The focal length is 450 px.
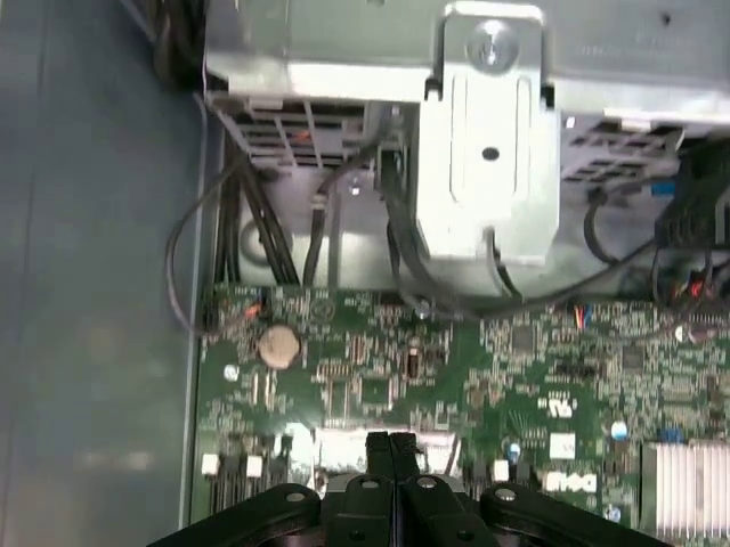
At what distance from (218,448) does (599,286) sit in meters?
0.215

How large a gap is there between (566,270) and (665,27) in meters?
0.122

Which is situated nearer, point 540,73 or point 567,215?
point 540,73

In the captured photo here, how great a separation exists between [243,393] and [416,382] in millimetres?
87

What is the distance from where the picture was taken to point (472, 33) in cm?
15.3

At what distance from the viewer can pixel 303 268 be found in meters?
0.243

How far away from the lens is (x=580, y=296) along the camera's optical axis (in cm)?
22.3

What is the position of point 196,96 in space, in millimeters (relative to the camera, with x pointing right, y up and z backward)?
(-77, 85, -208)

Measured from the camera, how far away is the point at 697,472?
221 millimetres

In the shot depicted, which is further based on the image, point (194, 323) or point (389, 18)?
point (194, 323)

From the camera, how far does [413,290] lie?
230 mm

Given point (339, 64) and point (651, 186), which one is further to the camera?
point (651, 186)

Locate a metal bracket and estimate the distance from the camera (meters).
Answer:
[491,149], 0.151 meters

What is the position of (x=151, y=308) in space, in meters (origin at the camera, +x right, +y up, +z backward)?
(-0.082, -0.012, -0.176)

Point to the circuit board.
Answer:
(376, 377)

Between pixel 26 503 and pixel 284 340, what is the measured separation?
122 millimetres

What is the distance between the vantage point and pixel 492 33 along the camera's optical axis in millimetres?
153

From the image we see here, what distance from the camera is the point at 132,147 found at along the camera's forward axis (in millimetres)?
153

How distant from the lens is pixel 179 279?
0.204 m
